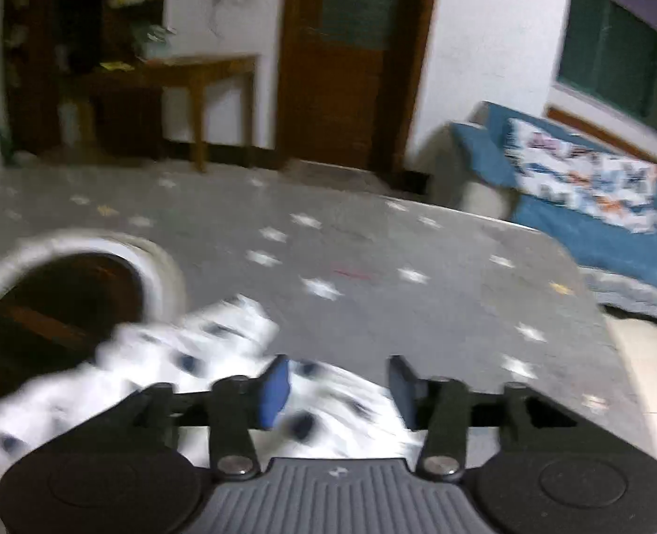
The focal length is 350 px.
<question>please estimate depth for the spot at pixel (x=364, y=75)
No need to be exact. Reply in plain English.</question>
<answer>I'd say 2.0 m.</answer>
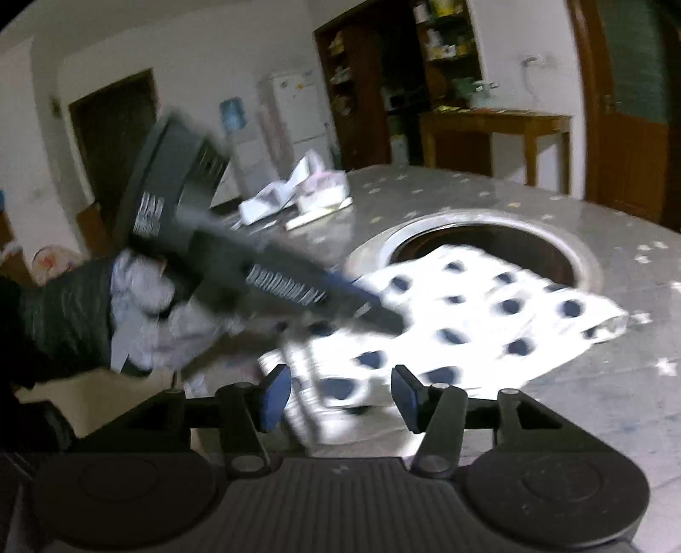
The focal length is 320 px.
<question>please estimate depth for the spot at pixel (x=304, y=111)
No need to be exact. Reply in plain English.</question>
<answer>I'd say 3.1 m.</answer>
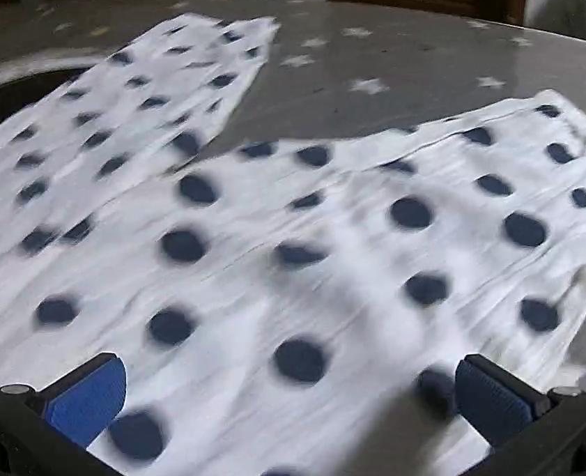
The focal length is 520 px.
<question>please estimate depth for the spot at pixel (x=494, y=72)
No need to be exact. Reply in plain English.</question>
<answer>I'd say 0.4 m.</answer>
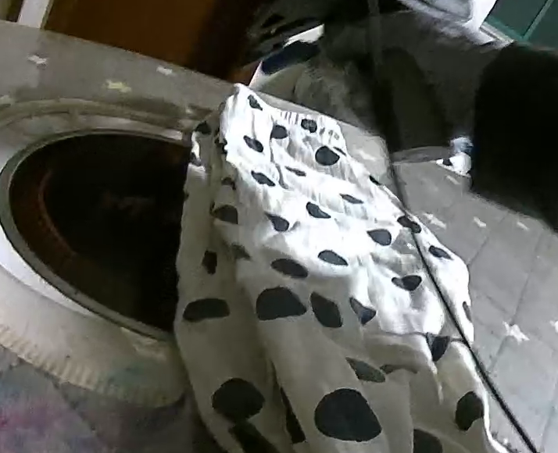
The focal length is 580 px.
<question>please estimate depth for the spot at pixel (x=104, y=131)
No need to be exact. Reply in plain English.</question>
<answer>I'd say 0.4 m.</answer>
